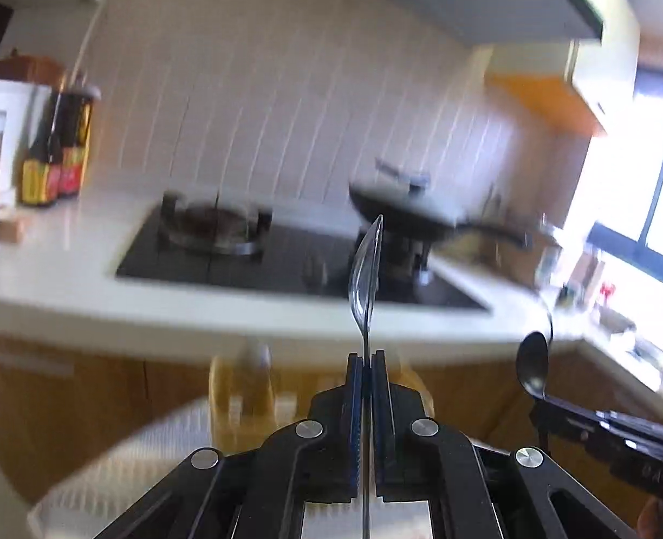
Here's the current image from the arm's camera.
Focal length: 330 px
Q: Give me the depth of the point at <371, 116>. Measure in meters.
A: 0.922 m
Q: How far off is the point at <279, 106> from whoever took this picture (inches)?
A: 32.6 in
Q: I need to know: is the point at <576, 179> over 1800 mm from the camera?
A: No
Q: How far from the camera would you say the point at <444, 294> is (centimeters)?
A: 69.5 cm
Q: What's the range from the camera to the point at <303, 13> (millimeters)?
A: 724 mm
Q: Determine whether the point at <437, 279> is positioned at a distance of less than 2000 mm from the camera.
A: Yes
